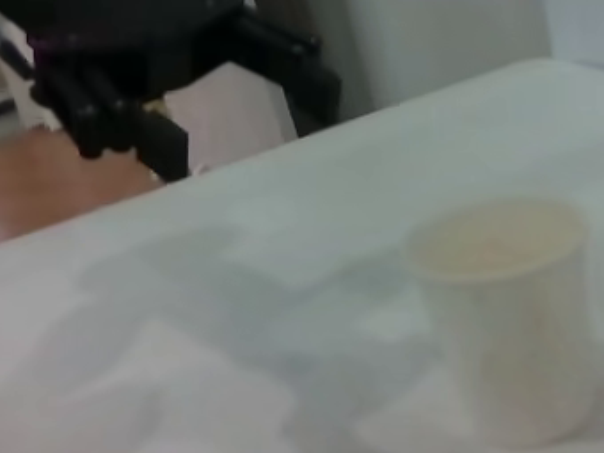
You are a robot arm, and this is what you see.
(1) How much distance lies between the spot at (482, 130) and the spot at (523, 47), point to point, in millimetres? Digits only.
Solution: 425
(2) Find the depth of the spot at (475, 363). Give it in millimetres. Digits only.
Solution: 395
(3) quick check: the spot at (482, 130) or the spot at (452, 432) closer to cam?
Solution: spot at (452, 432)
(4) whether the spot at (166, 148) is farther from the viewer than the spot at (263, 375)
(yes/no)
Solution: no
(5) Tell me the distance from the viewpoint to the spot at (262, 397). Give it in millimetres. Digits only.
Solution: 496
(6) I'd like the distance from the camera to the spot at (523, 47). Give it in millimetres. Digits only.
Solution: 1140
